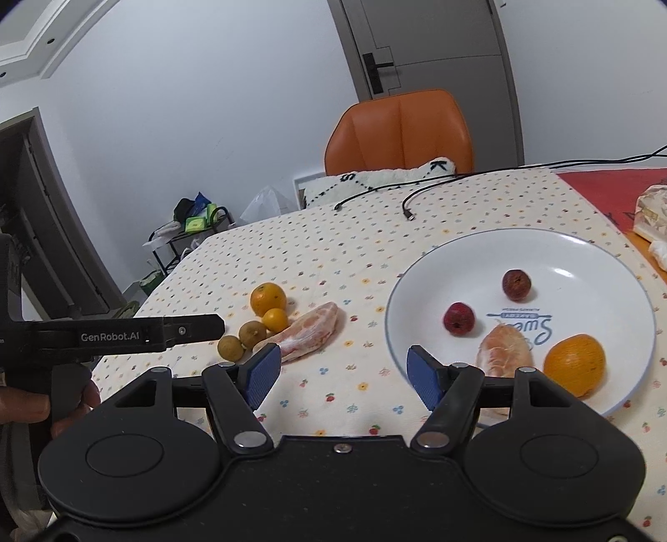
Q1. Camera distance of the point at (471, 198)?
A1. 0.436 m

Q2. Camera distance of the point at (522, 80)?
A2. 1.178 m

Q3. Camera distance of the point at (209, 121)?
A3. 1.627 m

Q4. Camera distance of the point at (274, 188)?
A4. 1.845 m

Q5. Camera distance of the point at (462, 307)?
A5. 0.220 m

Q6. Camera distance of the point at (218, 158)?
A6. 1.762 m

